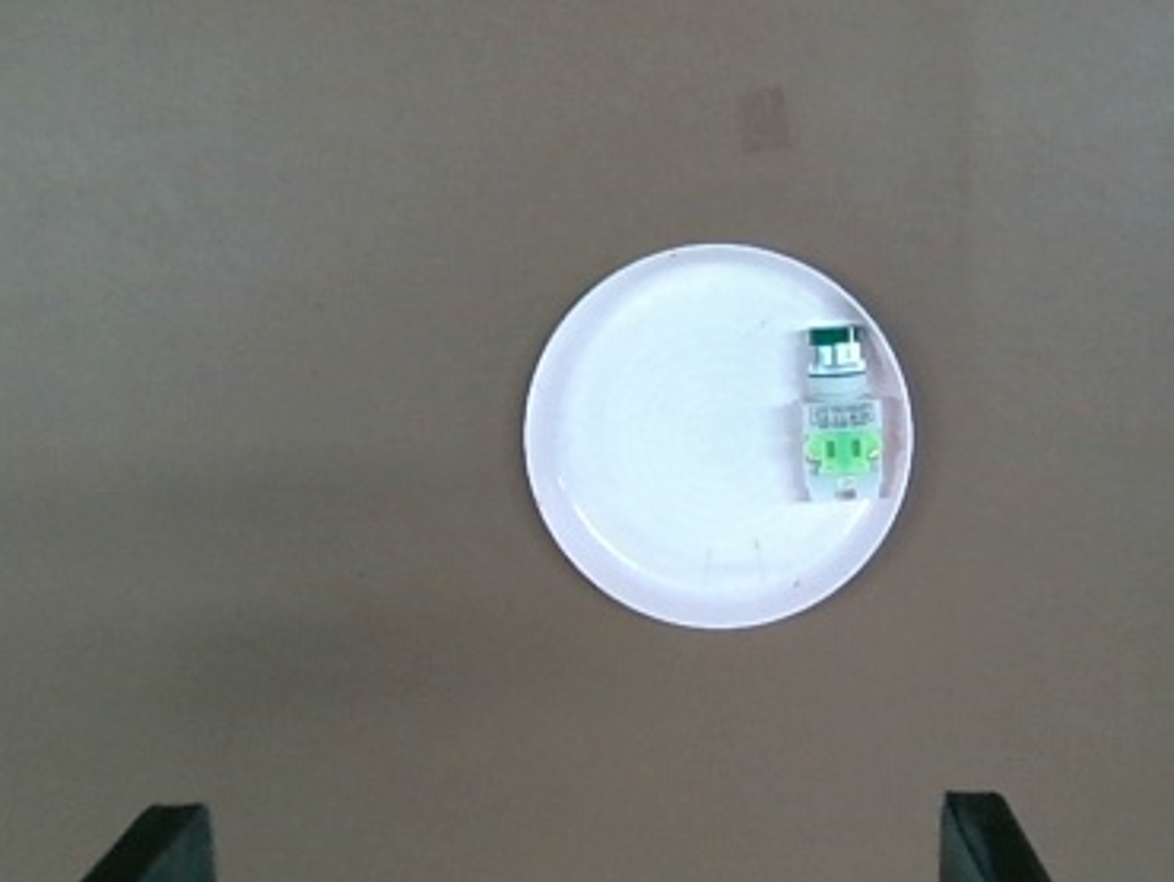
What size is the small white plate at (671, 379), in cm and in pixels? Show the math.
True size ≈ 18.5 cm
Edge pixels: (525, 436), (912, 436)
Size in the image = 912 − 525 = 387 px
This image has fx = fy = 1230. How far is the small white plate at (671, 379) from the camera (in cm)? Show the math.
Distance from the camera = focal length × true size ÷ size in the image = 1230 × 18.5 ÷ 387 = 58.8 cm
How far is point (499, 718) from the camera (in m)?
0.620
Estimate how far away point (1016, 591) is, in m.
0.599
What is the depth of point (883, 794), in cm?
61.1
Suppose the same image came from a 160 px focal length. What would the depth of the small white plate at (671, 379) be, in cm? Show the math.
Distance from the camera = focal length × true size ÷ size in the image = 160 × 18.5 ÷ 387 = 7.6 cm
